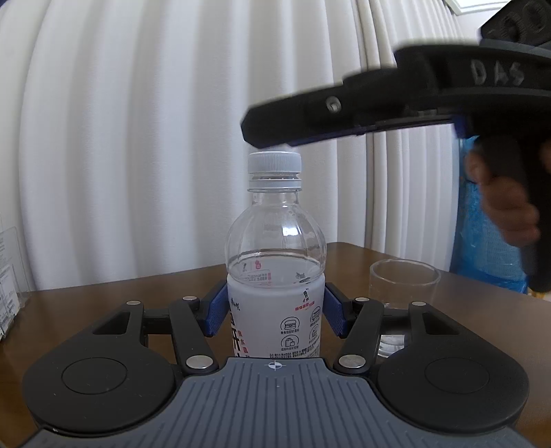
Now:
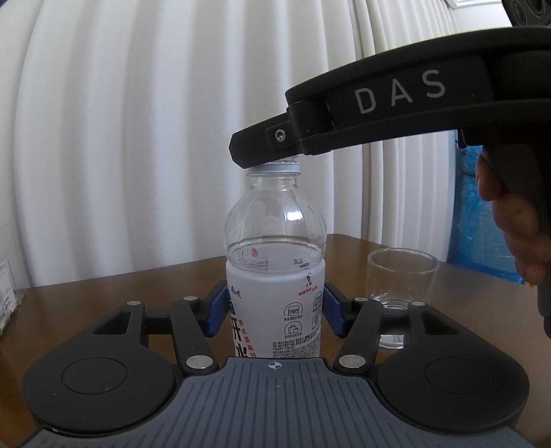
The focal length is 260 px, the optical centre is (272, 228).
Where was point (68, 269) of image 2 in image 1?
[72, 274]
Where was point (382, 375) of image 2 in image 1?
on the gripper
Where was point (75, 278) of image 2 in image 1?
[79, 282]
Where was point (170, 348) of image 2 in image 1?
on the gripper
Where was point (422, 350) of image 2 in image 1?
on the gripper
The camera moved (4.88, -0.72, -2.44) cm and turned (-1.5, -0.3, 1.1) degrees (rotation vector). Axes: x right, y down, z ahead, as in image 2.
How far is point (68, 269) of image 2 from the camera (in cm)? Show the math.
In image 1: (72, 274)
Lens distortion: too large to triangulate
Estimated depth: about 43.0 cm
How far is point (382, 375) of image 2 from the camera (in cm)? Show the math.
In image 1: it moves with the camera, so can't triangulate
Estimated depth: about 5.3 cm
